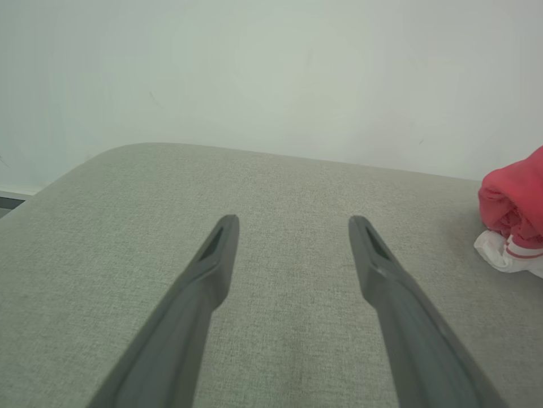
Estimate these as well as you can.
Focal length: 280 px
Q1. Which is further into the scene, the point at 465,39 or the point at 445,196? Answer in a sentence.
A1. The point at 465,39 is the more distant one.

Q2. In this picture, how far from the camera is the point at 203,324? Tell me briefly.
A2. Estimated at 7.5 cm.

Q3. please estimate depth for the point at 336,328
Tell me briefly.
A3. Roughly 18.6 cm from the viewpoint.

